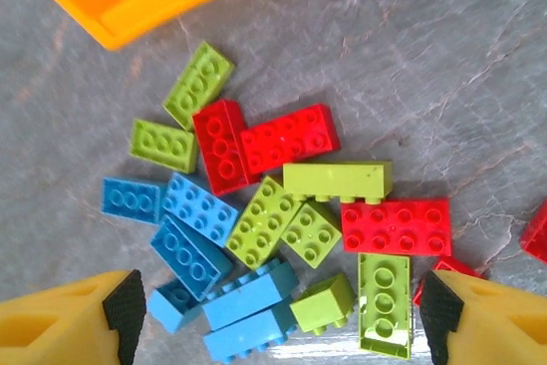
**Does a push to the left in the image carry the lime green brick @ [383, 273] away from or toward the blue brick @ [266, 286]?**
toward

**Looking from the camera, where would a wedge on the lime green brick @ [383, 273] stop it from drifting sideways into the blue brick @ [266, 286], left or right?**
left

